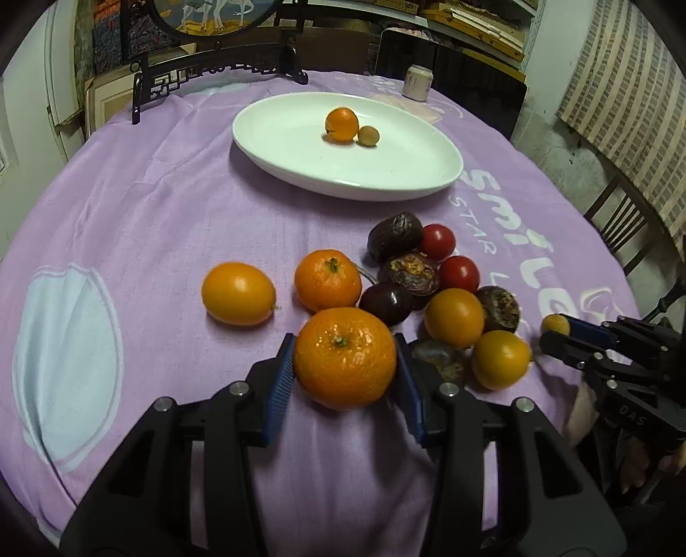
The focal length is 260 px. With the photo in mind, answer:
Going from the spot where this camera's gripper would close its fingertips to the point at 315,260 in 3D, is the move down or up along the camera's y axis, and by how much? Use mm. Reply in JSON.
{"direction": "up", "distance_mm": 41}

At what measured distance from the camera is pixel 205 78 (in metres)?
0.392

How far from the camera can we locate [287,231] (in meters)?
0.190

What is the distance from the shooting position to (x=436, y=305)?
0.139 metres

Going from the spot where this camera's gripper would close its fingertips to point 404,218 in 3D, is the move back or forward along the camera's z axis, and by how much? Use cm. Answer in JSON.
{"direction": "forward", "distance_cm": 3.3}

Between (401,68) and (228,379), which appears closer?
(228,379)

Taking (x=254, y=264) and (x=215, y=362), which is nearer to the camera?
(x=215, y=362)

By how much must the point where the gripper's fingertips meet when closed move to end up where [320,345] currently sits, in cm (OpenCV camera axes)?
(-0.8, -0.6, -3.2)

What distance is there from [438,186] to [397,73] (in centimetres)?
320.3

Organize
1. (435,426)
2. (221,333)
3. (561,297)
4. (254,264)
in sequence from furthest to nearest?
(561,297), (254,264), (221,333), (435,426)

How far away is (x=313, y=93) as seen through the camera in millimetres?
316

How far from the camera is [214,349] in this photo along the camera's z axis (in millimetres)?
126

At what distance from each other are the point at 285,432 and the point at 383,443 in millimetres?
47

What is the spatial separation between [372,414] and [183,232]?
0.174m

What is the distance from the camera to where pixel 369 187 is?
0.181 m

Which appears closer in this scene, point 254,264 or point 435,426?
point 435,426

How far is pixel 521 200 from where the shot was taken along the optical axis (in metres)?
0.294

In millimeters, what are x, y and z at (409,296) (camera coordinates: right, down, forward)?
(37, 14, 145)

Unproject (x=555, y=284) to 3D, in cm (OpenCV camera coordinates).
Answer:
(21.9, 1.3, 20.6)

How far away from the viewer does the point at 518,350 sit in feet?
0.387

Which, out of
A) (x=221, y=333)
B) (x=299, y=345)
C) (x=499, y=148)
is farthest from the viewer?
(x=499, y=148)

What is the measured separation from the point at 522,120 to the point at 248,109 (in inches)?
69.73

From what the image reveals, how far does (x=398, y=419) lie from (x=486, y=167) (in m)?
0.366

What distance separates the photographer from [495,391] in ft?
0.433

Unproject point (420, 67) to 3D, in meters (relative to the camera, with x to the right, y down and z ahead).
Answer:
(0.189, -0.499, 0.477)

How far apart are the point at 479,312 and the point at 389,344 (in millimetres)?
70

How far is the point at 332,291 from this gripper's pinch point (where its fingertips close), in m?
0.026
